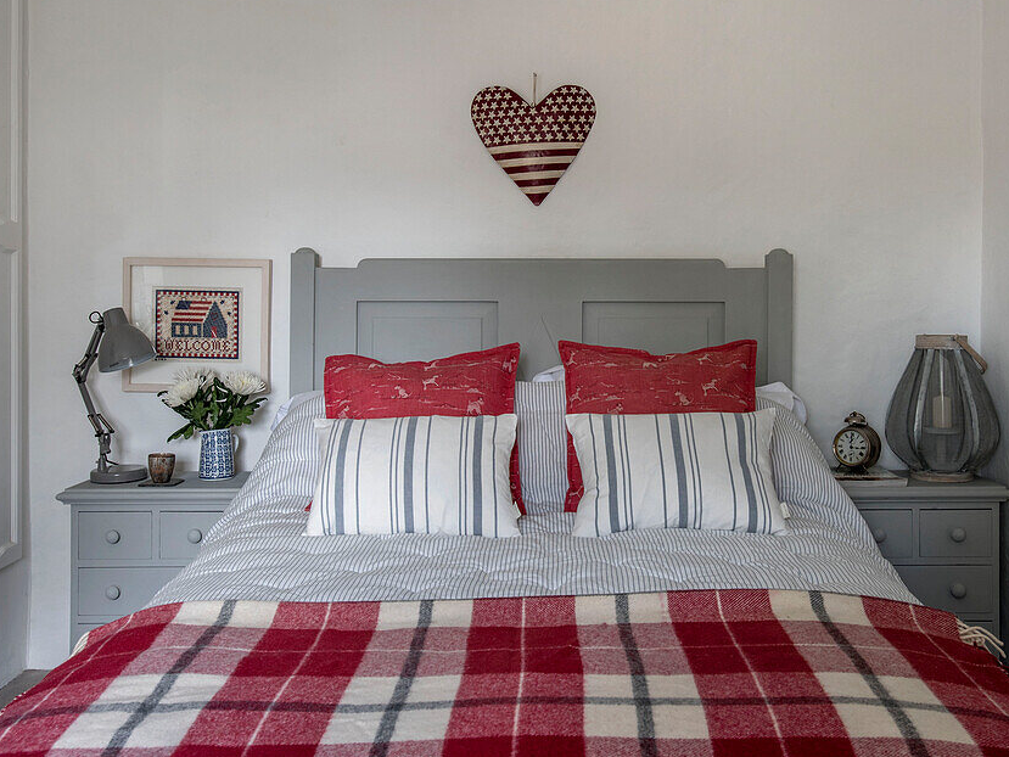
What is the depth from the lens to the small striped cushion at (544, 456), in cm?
240.2
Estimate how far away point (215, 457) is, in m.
2.707
